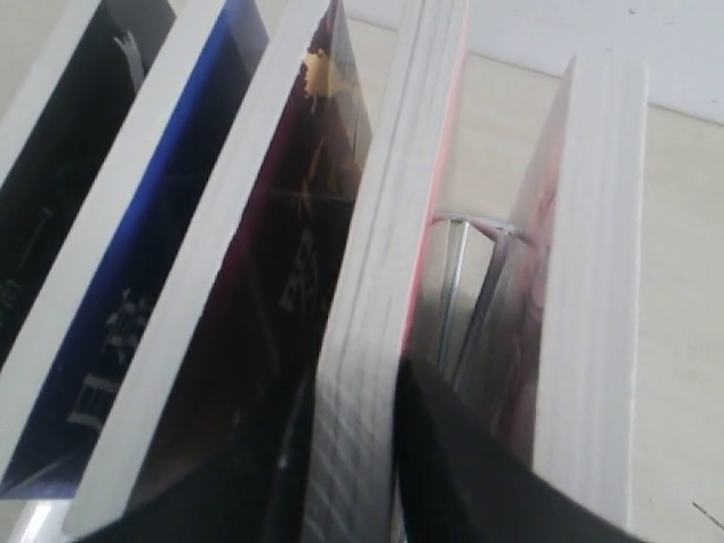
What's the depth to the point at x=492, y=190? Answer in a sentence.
The range from the camera to the point at x=492, y=190 is 0.360 m.

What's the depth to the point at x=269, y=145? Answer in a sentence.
The range from the camera to the point at x=269, y=145 is 0.134 m.

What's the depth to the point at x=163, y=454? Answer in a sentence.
The range from the camera to the point at x=163, y=454 is 0.112 m.

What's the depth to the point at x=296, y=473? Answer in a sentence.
The range from the camera to the point at x=296, y=473 is 0.074 m.

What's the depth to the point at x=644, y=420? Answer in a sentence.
The range from the camera to the point at x=644, y=420 is 0.300 m.

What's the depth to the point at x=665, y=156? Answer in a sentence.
The range from the camera to the point at x=665, y=156 is 0.357 m.

